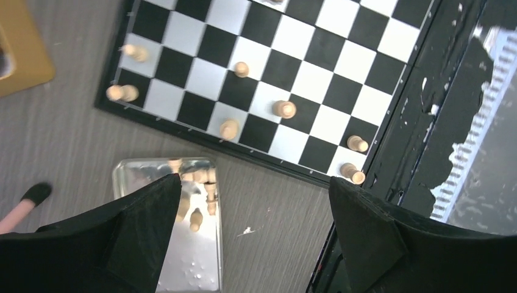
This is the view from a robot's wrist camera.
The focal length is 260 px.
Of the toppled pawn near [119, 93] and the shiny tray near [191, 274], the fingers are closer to the toppled pawn.
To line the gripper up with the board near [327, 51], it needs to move 0.077 metres right.
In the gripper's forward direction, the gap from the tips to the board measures 0.172 metres.
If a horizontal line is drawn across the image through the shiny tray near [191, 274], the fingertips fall above it.
